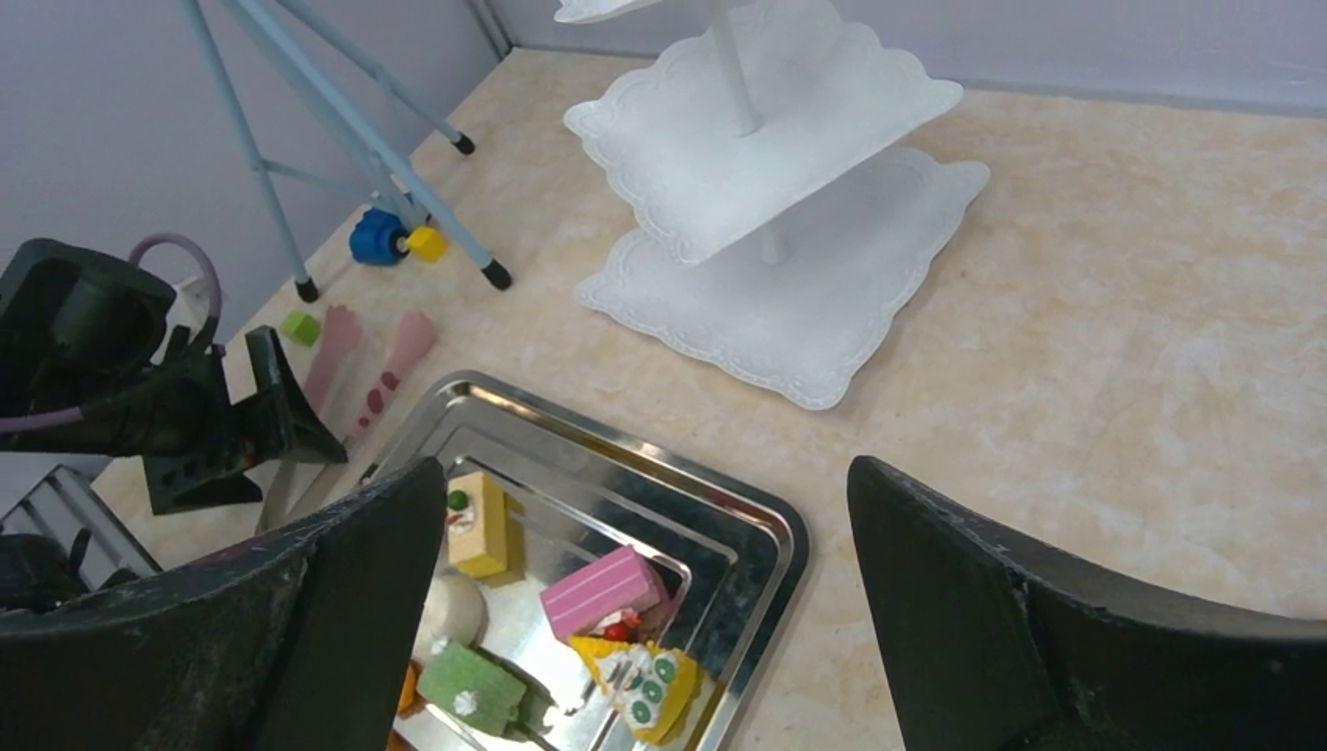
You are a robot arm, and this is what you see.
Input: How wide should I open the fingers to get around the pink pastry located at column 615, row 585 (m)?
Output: 0.032 meters.
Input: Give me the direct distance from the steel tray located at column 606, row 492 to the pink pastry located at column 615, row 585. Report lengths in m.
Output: 0.084 meters.
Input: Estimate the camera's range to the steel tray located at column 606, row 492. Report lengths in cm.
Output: 47.7 centimeters.
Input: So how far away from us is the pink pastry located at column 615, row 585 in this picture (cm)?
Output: 40.7 centimeters.
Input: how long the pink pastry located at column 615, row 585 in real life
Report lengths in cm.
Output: 6.9 centimeters.
